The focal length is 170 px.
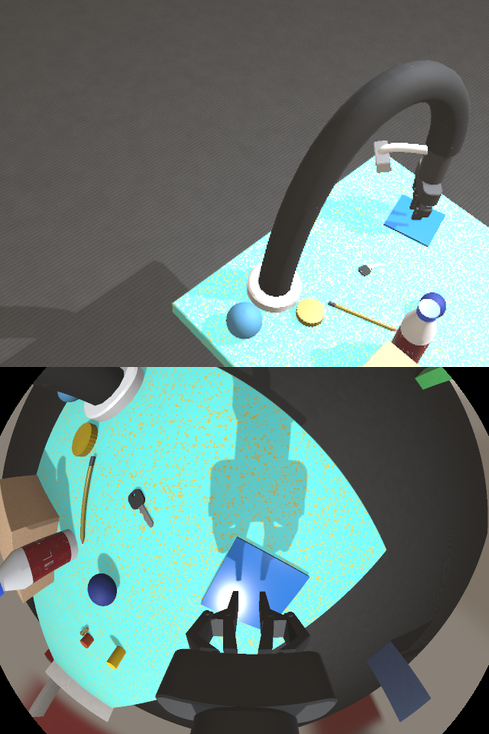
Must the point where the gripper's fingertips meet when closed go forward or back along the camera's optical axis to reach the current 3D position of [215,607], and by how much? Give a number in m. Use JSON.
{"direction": "forward", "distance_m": 0.029}

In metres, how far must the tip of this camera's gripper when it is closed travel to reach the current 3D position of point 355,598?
1.191

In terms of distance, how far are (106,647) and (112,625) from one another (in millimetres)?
113

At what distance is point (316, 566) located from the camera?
0.170m

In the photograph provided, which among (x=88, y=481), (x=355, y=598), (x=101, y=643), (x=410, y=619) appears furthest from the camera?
(x=410, y=619)

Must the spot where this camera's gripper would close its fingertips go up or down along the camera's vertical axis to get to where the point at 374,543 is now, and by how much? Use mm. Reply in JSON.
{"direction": "up", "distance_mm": 53}

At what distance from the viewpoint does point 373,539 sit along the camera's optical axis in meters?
0.160

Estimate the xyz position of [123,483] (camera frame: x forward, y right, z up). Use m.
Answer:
(0.140, -0.131, 0.073)

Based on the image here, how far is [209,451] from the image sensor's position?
0.438ft

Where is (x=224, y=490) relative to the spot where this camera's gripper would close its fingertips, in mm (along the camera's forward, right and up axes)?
(-5, -22, 99)

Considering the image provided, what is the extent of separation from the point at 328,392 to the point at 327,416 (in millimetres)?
189

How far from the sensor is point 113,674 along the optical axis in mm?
279

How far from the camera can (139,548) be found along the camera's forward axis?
163 mm

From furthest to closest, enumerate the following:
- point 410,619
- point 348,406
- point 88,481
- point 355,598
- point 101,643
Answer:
point 410,619, point 355,598, point 348,406, point 101,643, point 88,481

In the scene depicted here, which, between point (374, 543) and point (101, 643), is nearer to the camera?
point (374, 543)

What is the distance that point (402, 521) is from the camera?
2.646 feet

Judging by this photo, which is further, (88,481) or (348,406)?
(348,406)

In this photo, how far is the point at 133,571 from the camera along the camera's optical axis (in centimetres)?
17.2

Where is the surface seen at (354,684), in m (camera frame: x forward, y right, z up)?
(1.537, 1.625, -1.988)

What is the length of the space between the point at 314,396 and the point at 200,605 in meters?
1.098

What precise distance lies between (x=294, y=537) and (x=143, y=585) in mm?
183

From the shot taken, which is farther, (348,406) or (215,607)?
(348,406)

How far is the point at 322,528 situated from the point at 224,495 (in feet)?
0.336

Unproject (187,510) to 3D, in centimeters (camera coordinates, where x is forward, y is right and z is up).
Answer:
(15.1, -5.4, 3.8)

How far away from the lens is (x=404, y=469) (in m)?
0.689

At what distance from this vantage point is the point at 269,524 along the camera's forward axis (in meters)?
0.156

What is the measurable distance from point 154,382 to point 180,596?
25.8cm
